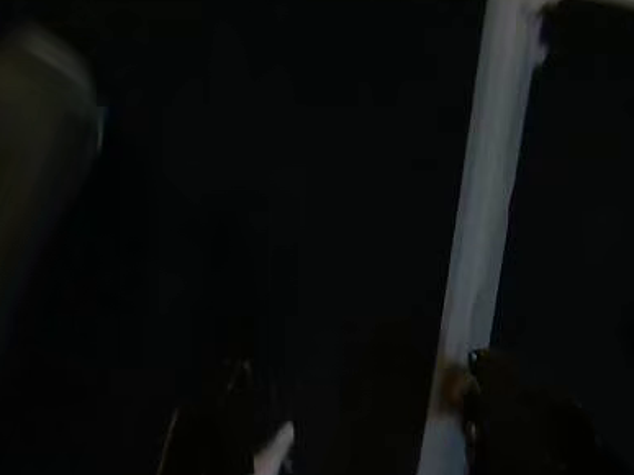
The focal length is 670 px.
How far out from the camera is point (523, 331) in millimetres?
548

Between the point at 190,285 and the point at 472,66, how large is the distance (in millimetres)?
260

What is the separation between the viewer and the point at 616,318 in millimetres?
557

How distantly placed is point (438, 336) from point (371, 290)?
73mm

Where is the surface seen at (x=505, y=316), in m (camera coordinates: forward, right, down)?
(0.544, 0.154, 0.066)

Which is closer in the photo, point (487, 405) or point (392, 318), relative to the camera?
point (487, 405)

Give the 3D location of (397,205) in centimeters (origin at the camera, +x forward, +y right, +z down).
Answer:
(50.7, 6.1, -2.3)

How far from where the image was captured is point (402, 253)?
517 mm

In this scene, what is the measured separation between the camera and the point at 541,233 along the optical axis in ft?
1.741

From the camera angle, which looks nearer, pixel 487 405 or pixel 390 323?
pixel 487 405

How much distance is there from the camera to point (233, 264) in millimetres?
486

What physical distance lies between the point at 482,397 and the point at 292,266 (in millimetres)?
402

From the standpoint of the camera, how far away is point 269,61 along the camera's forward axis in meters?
0.469

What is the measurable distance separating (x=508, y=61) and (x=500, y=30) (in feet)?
0.075

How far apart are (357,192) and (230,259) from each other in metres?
0.107

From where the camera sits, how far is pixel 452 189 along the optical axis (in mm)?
513

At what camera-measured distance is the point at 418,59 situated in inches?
19.25

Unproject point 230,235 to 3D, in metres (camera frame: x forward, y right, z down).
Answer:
(0.481, -0.063, -0.001)

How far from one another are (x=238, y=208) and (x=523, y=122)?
224 mm

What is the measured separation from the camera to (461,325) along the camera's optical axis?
0.543m
